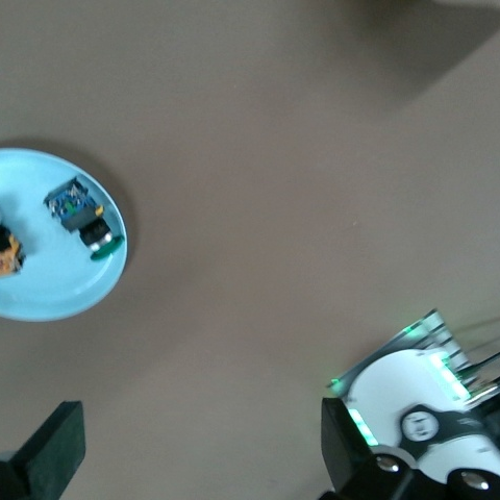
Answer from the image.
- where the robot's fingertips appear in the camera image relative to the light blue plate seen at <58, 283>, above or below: below
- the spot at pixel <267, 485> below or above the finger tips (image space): below
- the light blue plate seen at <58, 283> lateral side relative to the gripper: left
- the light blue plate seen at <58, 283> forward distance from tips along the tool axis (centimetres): 27.5
